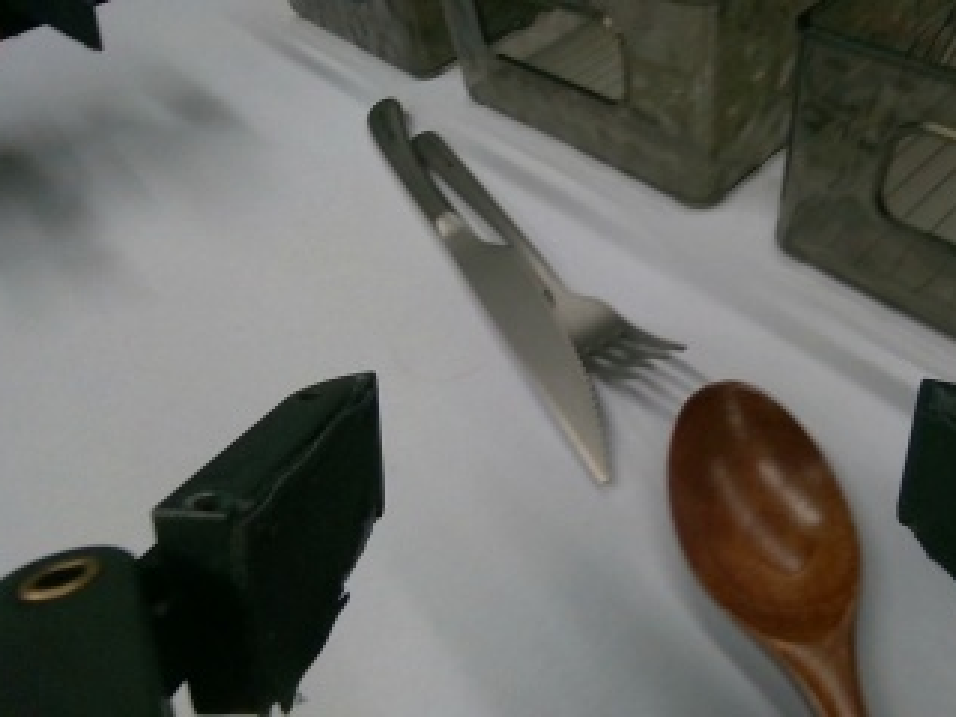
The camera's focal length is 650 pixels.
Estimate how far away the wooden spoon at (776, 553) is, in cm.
15.1
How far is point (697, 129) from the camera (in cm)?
21.8
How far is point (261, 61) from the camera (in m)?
0.377
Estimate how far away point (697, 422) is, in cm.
16.5
